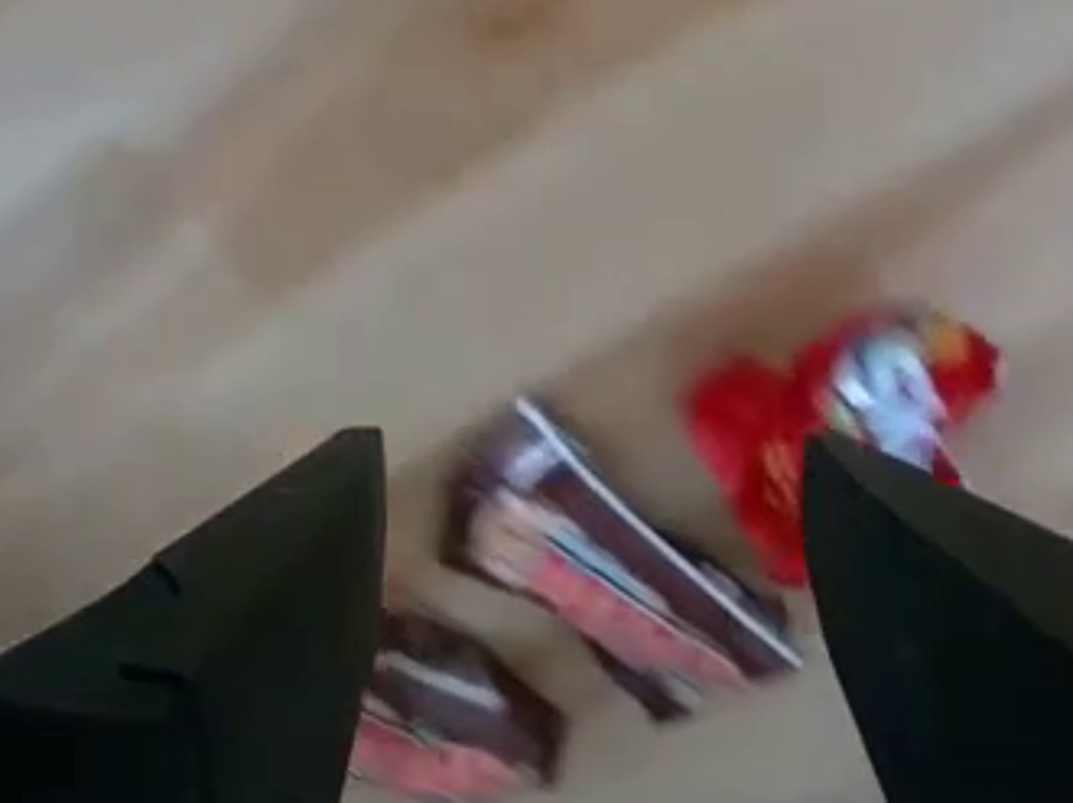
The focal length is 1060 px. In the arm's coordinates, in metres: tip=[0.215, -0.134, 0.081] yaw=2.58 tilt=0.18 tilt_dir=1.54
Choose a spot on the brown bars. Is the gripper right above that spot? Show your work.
Brown bars: pixel (606, 573)
Where the gripper would land: (513, 158)
Offset right in the picture ≈ 0.017 m
Offset up in the picture ≈ -0.081 m
Picture right, in the arm's axes = (cos(yaw), sin(yaw)) = (cos(2.58), sin(2.58)) = (-0.846, 0.533)
Picture up, in the arm's axes = (-sin(yaw), cos(yaw)) = (-0.533, -0.846)
Move = offset right * picture right + offset up * picture up = 0.017 * (-0.846, 0.533) + (-0.081) * (-0.533, -0.846) = (0.029, 0.078) m
Target = tip + move = (0.215, -0.134) + (0.029, 0.078) = (0.244, -0.056) m
Distance to move = sqrt(0.029^2 + 0.078^2) = 0.083 m
Lined up (within 0.02 m)? 0.083 >= 0.02, so no
